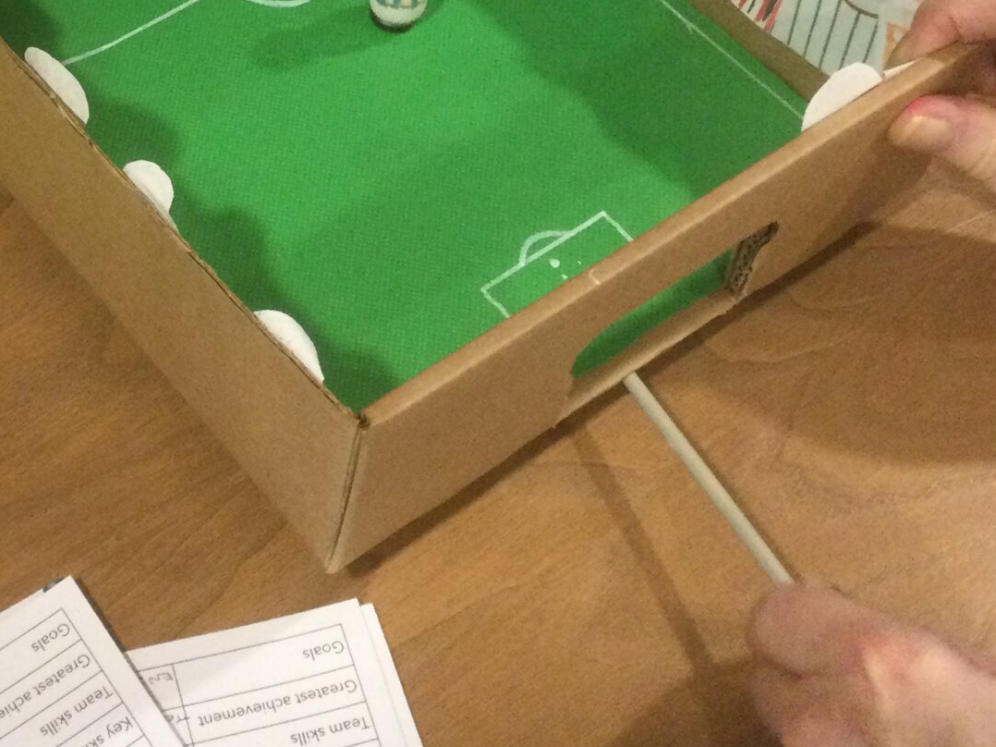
[request] Give an estimate of the distance between the wooden skewer stick at <708, 480> and the cardboard box at <78, 179>.
a) 23.0cm
b) 2.7cm
c) 5.5cm
d) 11.2cm
[reply] a
[request] Report the depth value at the cardboard box.
a) 407.1cm
b) 86.2cm
c) 187.3cm
[reply] b
